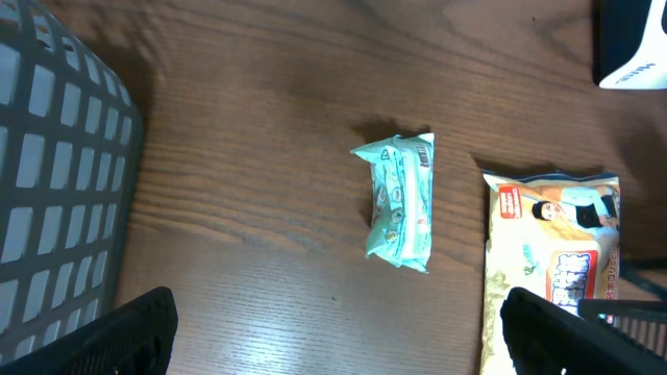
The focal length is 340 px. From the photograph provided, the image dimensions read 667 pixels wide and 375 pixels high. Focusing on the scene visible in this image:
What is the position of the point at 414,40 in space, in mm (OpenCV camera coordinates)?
(77, -146, 333)

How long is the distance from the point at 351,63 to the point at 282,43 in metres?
0.069

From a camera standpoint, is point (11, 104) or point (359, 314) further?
point (359, 314)

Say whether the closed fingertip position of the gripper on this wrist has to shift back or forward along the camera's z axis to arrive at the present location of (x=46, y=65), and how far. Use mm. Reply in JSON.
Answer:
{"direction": "forward", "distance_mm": 75}

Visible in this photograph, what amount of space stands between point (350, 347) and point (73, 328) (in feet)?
0.712

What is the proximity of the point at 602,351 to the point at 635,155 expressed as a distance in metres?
0.380

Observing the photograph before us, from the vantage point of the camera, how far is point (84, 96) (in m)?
0.206

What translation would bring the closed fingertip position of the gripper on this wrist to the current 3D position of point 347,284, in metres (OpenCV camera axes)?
(0.011, 0.056, 0.219)

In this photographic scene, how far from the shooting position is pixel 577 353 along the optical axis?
63 millimetres

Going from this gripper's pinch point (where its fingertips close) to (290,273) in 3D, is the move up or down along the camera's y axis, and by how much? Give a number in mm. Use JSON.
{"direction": "down", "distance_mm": 45}

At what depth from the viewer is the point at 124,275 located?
0.303 metres

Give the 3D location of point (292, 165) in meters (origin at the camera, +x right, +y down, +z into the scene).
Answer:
(-0.041, -0.022, 0.318)

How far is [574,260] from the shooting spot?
0.287m

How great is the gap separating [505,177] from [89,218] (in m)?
0.340

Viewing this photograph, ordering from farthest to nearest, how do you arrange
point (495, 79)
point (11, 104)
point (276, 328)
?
point (495, 79) > point (276, 328) > point (11, 104)

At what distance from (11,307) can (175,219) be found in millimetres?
144

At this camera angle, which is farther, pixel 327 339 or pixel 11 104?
pixel 327 339

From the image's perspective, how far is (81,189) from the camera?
0.219m

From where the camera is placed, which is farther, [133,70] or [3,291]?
[133,70]

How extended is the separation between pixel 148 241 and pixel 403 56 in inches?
11.70

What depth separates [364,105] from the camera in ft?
1.068

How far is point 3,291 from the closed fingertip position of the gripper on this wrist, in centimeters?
17.4

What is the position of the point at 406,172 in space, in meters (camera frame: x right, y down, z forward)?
(0.059, -0.013, 0.281)

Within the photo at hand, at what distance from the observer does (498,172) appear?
0.329 meters

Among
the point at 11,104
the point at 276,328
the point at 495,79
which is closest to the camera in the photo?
the point at 11,104

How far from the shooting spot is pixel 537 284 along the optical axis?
291mm

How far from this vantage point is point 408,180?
0.922ft
